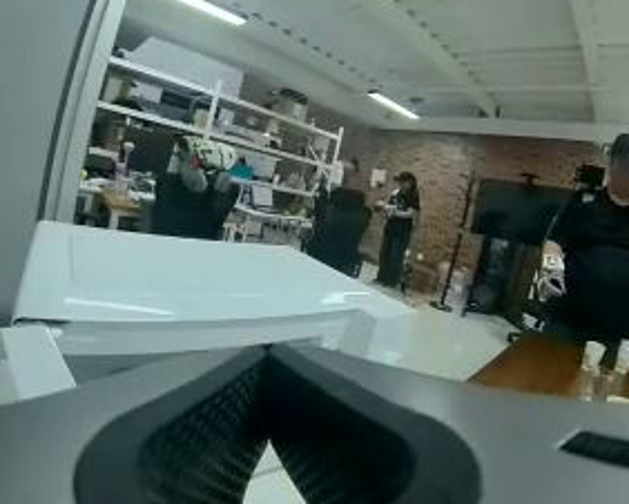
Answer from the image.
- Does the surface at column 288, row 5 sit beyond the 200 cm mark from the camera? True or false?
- true
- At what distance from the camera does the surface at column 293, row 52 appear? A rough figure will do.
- about 385 cm
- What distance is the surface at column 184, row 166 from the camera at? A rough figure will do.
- about 171 cm
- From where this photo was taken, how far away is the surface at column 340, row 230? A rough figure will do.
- about 333 cm
